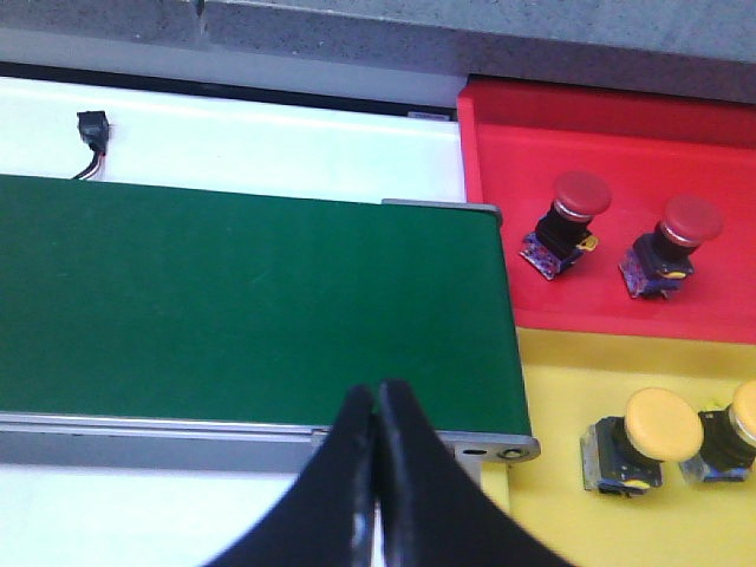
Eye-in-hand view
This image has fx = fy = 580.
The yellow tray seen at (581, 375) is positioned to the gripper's right.
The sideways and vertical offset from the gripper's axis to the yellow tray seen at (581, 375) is 5 inches right and 5 inches down.
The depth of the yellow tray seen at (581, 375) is 15 inches.
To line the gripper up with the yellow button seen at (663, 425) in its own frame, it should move 5 inches right and 4 inches down.
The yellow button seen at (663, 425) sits 9 inches from the gripper's fingertips.
